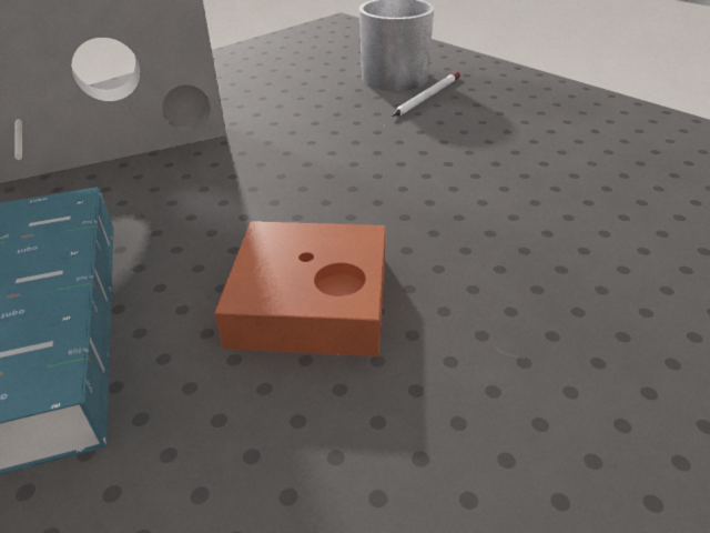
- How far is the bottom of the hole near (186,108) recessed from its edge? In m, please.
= 0.010
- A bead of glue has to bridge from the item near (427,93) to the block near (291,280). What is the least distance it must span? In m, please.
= 0.200
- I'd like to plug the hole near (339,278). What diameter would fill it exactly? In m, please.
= 0.028
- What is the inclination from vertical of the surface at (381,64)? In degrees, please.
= 2
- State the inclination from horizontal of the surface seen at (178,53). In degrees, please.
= 90
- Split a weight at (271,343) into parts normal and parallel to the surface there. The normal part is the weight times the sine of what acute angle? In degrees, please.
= 0
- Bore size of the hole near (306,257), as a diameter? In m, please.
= 0.009
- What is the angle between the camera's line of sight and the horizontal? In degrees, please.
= 39
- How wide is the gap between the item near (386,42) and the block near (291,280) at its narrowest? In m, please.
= 0.265
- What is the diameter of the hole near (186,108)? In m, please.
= 0.038
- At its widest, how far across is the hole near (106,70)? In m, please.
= 0.047
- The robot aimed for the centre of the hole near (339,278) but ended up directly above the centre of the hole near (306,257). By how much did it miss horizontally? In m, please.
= 0.027
